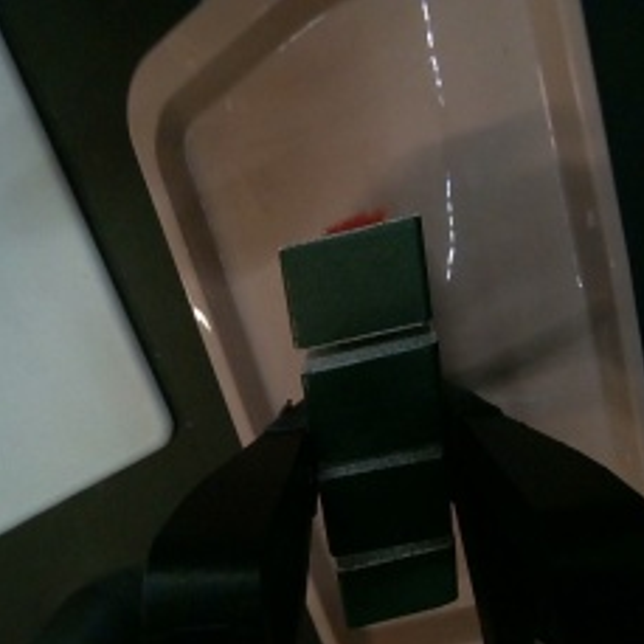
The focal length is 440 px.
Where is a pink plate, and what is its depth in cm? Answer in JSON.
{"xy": [530, 251], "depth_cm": 16.7}
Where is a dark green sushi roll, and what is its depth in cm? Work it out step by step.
Location: (361, 330)
Endpoints: (287, 299), (425, 269)
Size in pixels = sqrt((425 - 287)**2 + (299 - 269)**2) = 141 px
True size ~ 3.5 cm
Distance from the camera = focal length * true size / size in pixels = 440 * 3.5 / 141 = 10.9 cm
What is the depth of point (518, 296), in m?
0.171
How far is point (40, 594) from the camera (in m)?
0.218
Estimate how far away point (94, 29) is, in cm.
15.9
